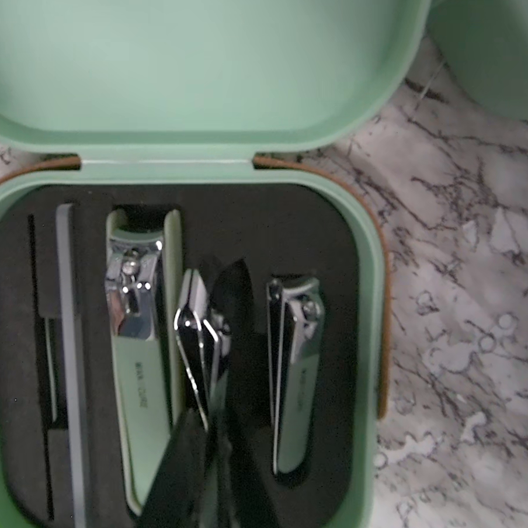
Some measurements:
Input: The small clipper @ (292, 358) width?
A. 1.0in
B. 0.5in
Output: B.
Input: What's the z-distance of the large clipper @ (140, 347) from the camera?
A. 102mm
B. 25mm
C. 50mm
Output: A.
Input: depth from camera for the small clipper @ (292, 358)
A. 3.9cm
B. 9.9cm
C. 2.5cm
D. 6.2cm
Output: B.
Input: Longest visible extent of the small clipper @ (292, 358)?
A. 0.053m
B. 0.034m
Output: A.
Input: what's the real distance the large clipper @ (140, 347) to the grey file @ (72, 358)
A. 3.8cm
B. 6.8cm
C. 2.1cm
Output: C.
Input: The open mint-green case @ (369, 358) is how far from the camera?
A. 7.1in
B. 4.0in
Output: B.
